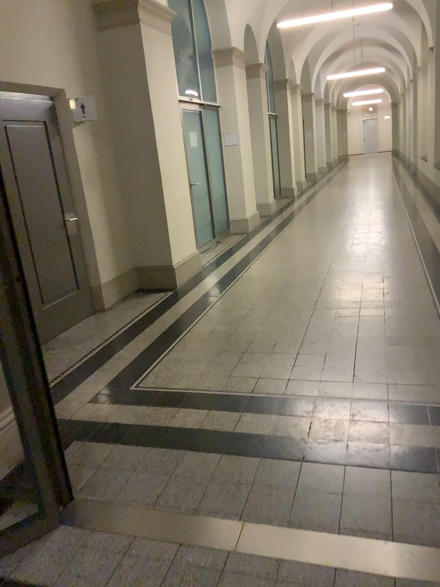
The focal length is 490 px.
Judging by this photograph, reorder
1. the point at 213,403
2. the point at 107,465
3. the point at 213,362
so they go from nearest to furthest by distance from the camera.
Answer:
the point at 107,465 < the point at 213,403 < the point at 213,362

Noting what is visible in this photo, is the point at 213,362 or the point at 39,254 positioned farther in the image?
the point at 39,254

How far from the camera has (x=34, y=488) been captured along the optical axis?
222 centimetres

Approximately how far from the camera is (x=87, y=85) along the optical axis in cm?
488

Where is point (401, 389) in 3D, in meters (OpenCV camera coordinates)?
(1.08, 0.61, 2.89)

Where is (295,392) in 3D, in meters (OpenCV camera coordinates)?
(0.47, 0.65, 3.01)

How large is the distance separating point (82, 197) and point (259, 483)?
3.47 meters

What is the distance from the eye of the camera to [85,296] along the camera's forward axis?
16.2ft

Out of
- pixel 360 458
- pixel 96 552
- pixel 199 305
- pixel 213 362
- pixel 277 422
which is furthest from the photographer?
pixel 199 305

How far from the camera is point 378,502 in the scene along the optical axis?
2.03 metres

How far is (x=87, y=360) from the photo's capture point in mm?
3818

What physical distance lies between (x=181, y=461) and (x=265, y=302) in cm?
247

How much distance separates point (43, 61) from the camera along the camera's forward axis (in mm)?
4246

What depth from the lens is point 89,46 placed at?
194 inches

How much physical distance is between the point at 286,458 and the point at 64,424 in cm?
134

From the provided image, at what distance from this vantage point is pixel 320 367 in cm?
330

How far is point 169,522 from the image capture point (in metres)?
2.04

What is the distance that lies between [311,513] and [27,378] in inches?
50.5

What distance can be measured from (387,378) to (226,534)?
154cm

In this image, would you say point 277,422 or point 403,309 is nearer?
point 277,422

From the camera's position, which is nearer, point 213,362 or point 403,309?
point 213,362

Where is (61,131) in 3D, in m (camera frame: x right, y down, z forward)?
(-1.43, -1.43, 4.46)

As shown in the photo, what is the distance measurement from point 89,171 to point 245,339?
7.83 ft
